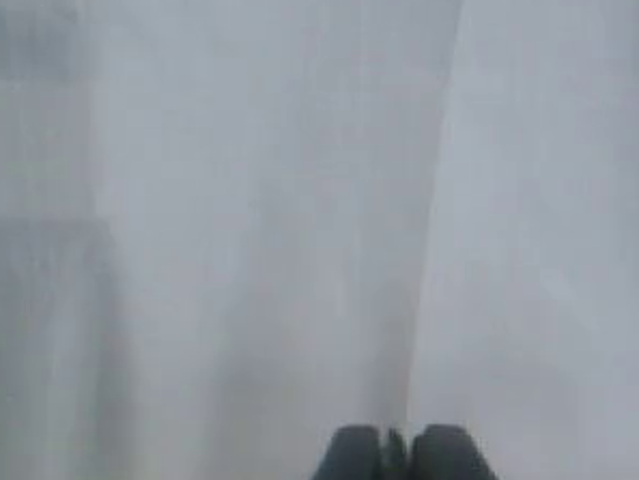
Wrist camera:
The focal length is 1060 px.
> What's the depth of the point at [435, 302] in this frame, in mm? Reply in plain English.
The point at [435, 302] appears at a camera distance of 640 millimetres.
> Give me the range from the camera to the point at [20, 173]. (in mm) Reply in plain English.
From where the picture was taken, the point at [20, 173] is about 579 millimetres away.
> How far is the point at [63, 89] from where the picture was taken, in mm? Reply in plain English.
The camera's distance to the point at [63, 89] comes out to 565 millimetres.
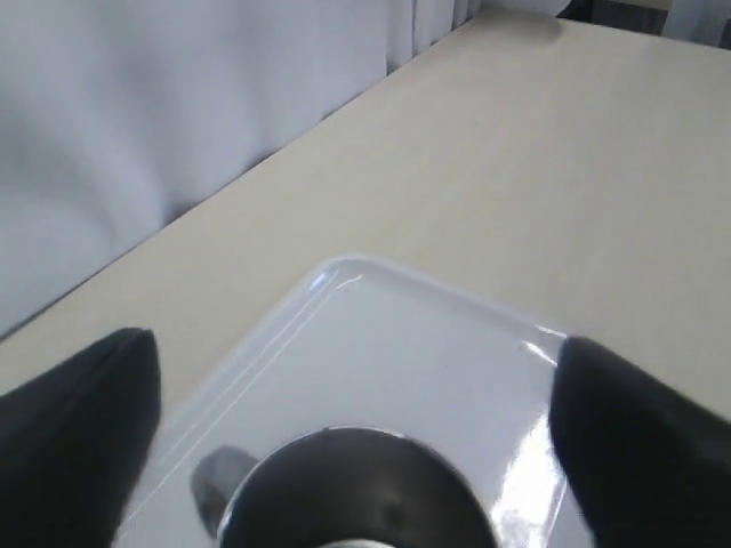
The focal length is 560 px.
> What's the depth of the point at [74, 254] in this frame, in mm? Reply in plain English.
The point at [74, 254] appears at a camera distance of 349 millimetres.
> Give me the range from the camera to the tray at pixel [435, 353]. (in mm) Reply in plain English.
From where the picture was taken, the tray at pixel [435, 353] is about 317 millimetres away.
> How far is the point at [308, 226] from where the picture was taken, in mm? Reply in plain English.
The camera's distance to the point at [308, 226] comes out to 412 millimetres.
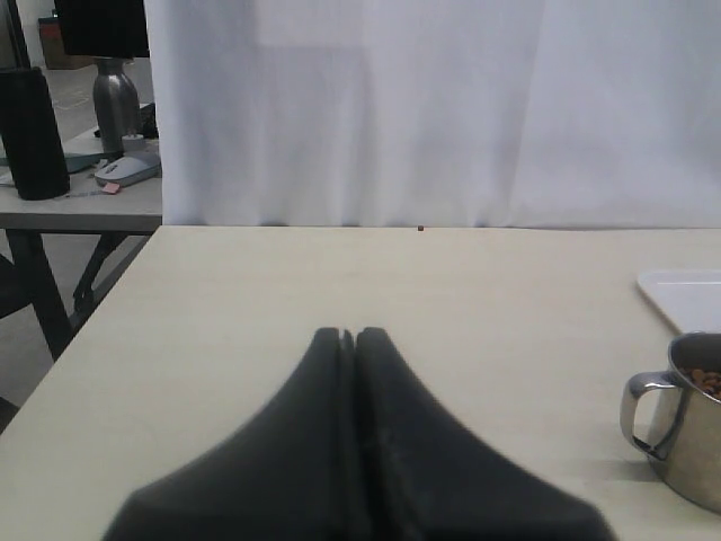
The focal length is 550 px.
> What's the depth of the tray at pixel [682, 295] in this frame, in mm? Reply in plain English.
The tray at pixel [682, 295] appears at a camera distance of 543 millimetres.
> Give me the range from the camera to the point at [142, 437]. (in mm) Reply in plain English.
From where the picture was taken, the point at [142, 437] is about 382 millimetres away.
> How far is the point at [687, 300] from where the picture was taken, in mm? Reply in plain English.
The camera's distance to the point at [687, 300] comes out to 537 millimetres.
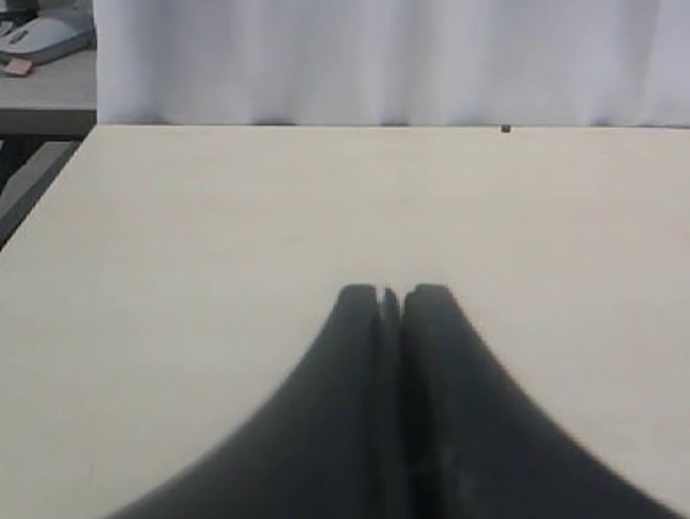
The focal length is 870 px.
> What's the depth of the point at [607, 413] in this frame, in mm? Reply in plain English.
The point at [607, 413] appears at a camera distance of 410 millimetres.
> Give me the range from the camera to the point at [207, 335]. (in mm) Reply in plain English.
From where the picture was taken, the point at [207, 335] is about 472 millimetres away.
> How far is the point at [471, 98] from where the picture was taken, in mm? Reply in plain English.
The camera's distance to the point at [471, 98] comes out to 667 millimetres.
